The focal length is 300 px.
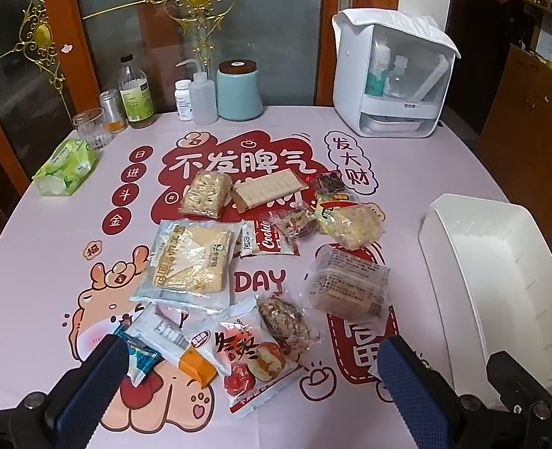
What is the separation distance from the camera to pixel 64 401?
0.186 ft

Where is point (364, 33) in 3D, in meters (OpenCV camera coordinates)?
(0.182, -0.379, 0.481)

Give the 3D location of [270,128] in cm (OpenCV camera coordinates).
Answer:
(-1.1, -22.4, 66.7)

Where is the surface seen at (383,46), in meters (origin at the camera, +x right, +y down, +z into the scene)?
(0.234, -0.382, 0.524)

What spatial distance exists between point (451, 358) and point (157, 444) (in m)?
0.38

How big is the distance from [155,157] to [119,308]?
349 millimetres

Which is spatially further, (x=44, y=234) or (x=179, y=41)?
(x=179, y=41)

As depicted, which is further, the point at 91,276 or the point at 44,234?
the point at 44,234

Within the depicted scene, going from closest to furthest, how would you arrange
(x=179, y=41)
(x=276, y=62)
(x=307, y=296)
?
(x=307, y=296) → (x=179, y=41) → (x=276, y=62)

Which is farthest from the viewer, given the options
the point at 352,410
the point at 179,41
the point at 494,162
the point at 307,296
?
the point at 494,162

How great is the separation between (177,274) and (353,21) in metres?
0.56

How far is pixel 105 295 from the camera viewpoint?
1.191 feet

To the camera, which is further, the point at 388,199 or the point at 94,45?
the point at 94,45

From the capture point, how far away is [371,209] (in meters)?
0.46

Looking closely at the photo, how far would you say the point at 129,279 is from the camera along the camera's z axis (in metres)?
0.38

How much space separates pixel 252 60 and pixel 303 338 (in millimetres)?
675

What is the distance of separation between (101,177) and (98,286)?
0.921 feet

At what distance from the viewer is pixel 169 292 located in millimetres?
345

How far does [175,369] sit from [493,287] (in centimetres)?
50.2

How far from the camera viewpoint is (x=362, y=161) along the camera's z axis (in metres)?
0.59

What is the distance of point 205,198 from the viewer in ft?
1.51

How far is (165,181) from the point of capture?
0.53 meters

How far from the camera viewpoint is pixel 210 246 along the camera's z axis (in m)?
0.40
